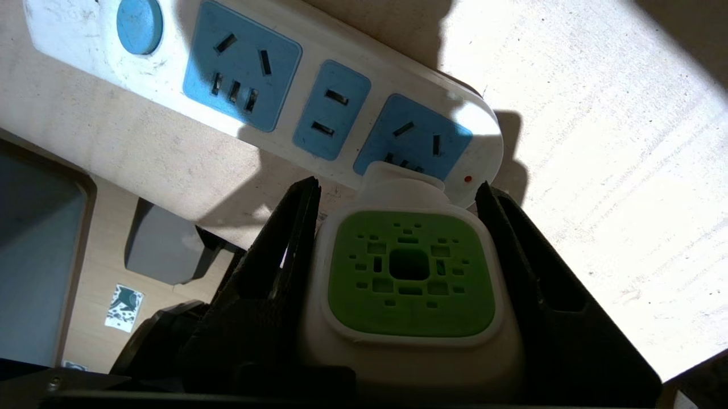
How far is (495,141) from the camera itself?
16.5cm

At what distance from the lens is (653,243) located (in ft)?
0.670

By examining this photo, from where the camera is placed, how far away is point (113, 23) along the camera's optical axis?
6.36 inches

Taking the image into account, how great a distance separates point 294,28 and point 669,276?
244 mm

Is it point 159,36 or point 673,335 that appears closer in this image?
point 159,36

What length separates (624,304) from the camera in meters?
0.222

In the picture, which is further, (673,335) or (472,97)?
(673,335)

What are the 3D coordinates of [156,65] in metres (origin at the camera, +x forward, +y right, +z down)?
(0.166, -0.095, -0.063)

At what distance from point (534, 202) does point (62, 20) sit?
24.3 centimetres

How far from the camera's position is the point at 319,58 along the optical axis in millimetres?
154

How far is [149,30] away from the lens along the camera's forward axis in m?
0.159

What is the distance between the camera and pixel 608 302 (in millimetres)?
222

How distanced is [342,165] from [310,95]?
0.035 m

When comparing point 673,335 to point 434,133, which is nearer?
point 434,133

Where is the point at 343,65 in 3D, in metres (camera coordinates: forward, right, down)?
(0.155, -0.010, -0.059)

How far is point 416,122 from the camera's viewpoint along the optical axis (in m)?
0.164

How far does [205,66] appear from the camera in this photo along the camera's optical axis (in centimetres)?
16.3

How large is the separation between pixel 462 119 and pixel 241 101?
99mm

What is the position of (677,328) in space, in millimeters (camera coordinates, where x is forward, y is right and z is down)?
(226, 193, 77)

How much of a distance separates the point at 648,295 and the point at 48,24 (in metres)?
0.345
